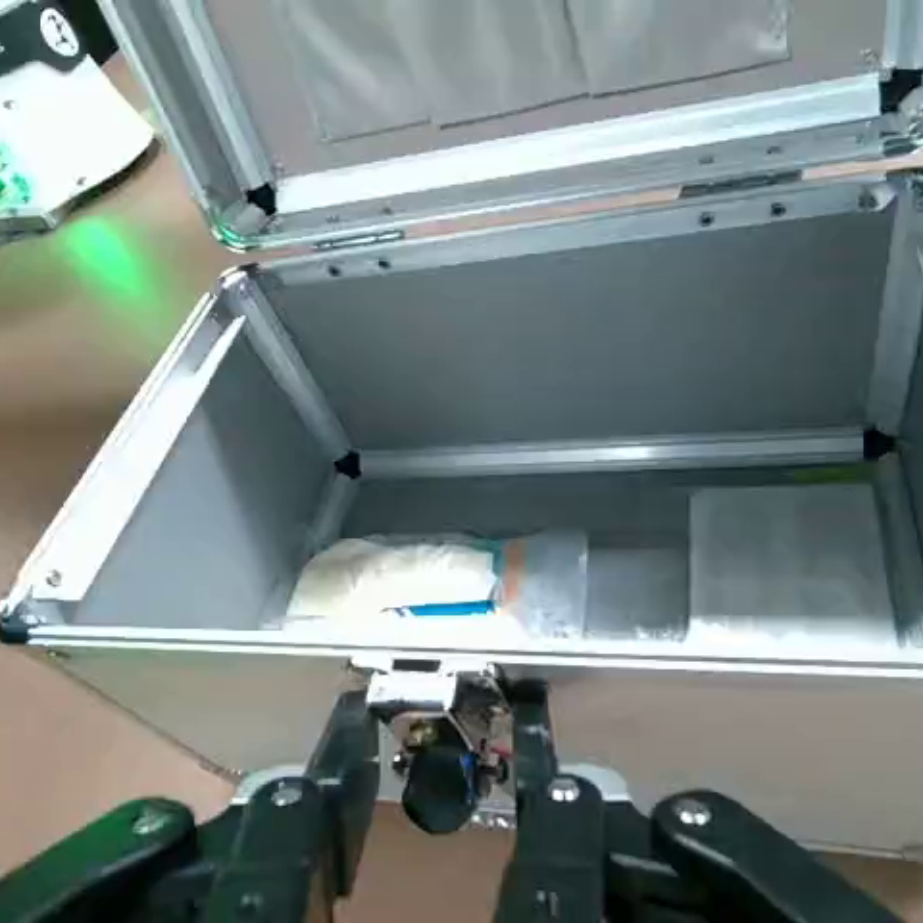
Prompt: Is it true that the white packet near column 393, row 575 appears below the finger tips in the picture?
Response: No.

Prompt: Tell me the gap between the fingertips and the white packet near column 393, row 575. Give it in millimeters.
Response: Roughly 143 millimeters.

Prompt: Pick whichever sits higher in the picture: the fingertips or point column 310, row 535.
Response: Point column 310, row 535.

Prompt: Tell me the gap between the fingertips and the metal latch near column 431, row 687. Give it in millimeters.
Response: Roughly 18 millimeters.

